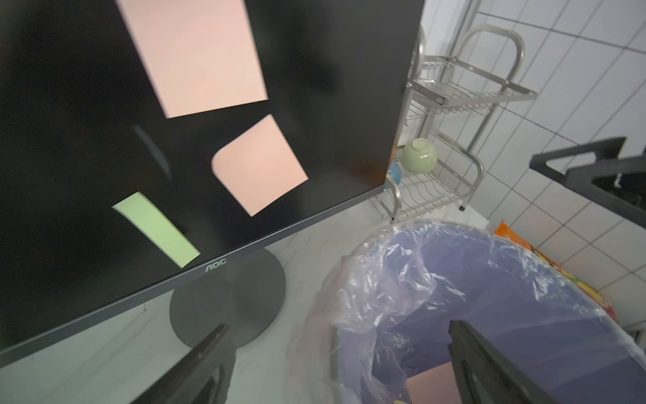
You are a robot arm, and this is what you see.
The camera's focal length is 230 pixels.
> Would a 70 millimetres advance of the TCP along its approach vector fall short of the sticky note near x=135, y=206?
yes
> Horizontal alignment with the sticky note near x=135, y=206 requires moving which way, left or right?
Hmm, left.
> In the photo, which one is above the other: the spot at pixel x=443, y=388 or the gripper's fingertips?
In the photo, the gripper's fingertips are above the spot at pixel x=443, y=388.
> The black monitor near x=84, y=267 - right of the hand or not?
no
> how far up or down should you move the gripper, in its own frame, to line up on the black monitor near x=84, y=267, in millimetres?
It's 42 millimetres down.
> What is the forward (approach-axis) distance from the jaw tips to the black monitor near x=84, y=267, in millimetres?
83 millimetres ahead.
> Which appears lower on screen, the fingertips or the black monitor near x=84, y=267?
The fingertips are lower in the photo.
